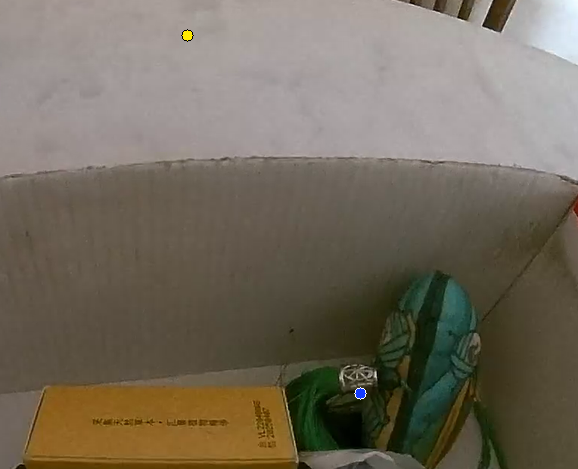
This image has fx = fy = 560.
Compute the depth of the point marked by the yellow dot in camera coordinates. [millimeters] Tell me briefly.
Looks like 384 mm.
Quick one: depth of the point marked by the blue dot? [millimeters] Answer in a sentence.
It's about 184 mm away.
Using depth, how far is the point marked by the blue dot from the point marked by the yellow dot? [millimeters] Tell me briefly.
approx 295 mm
